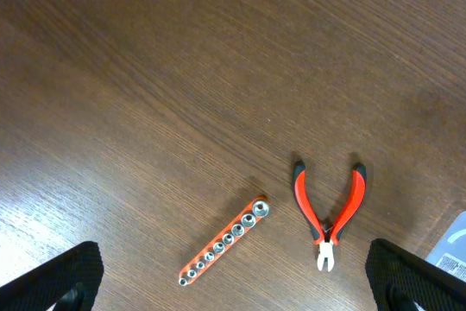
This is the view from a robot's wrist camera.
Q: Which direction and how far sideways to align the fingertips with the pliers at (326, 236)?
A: Centering the tool tip on the pliers at (326, 236) calls for a sideways translation of 9.0 cm right.
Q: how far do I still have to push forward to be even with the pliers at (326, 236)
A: The forward distance from the fingertips along the gripper's axis to the pliers at (326, 236) is 14.2 cm.
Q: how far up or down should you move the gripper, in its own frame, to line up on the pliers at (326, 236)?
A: The up/down move of the end effector in its own frame that lines it up with the pliers at (326, 236) is 12.0 cm down.
